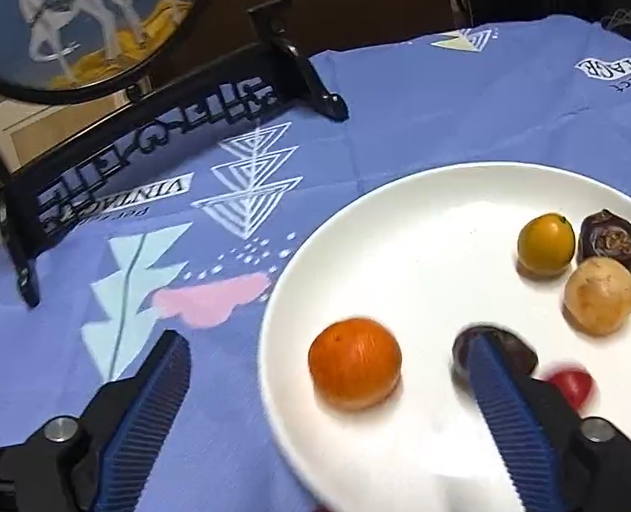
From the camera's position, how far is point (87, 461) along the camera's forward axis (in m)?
0.07

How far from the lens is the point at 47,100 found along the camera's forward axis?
0.37m

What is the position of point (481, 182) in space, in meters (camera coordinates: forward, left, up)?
(0.303, -0.116, 0.051)

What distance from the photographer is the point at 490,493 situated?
0.591ft

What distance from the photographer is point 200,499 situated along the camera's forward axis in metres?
0.22

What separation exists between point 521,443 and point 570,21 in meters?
0.71

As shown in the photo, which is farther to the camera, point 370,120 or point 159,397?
point 370,120

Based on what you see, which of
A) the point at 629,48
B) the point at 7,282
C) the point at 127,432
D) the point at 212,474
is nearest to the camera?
the point at 127,432

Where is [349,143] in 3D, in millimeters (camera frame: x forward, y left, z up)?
(441, -33, 110)

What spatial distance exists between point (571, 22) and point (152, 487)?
758 millimetres

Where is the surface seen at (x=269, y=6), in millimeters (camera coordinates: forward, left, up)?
(447, 52, 271)

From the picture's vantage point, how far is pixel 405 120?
445mm

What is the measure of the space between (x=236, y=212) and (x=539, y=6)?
104.1cm

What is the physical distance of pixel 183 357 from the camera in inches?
4.47

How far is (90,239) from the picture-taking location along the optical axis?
0.42m

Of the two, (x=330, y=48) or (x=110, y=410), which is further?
(x=330, y=48)

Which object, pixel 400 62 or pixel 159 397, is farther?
pixel 400 62

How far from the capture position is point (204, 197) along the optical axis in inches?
16.94

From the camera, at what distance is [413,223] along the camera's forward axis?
1.007 ft

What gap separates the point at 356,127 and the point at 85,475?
1.434 feet

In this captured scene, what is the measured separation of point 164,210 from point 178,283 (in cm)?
11.4

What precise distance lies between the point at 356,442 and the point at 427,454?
1.40 inches

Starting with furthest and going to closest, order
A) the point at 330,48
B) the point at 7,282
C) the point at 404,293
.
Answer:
the point at 330,48 → the point at 7,282 → the point at 404,293
